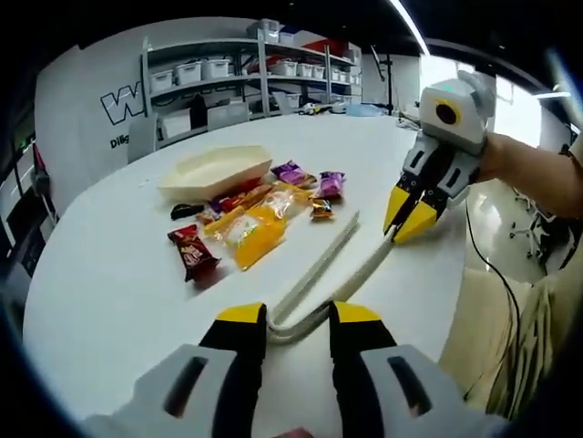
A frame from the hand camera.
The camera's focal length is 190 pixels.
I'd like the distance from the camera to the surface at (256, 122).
That's 103.2 cm.
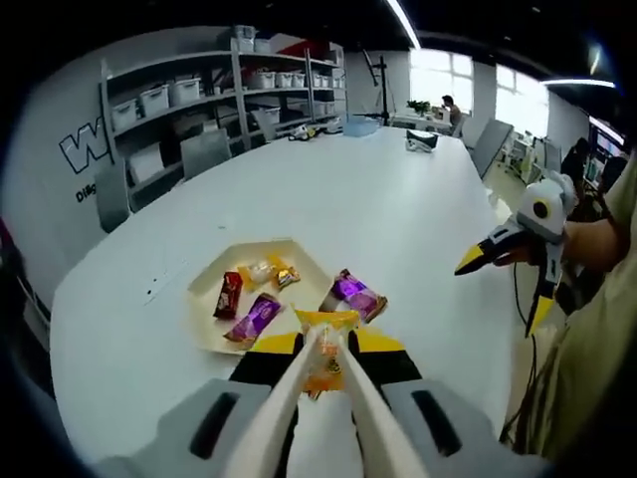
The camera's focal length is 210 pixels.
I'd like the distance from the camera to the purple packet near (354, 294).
That's 27.1 cm.
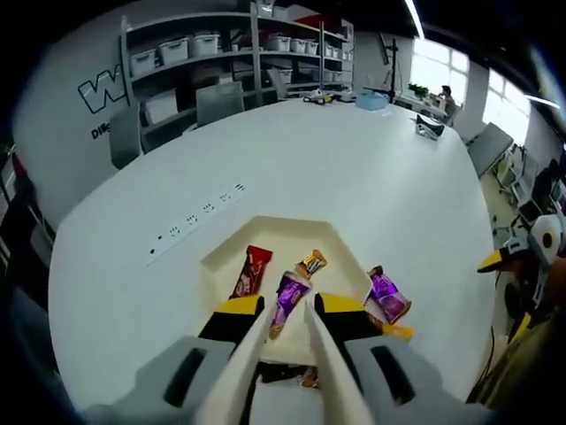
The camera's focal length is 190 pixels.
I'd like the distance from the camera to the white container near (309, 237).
That's 28.1 cm.
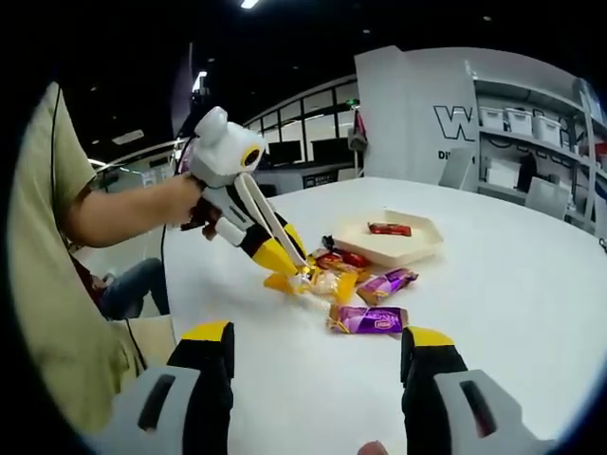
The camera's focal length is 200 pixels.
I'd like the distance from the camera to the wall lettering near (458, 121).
That's 170.7 cm.
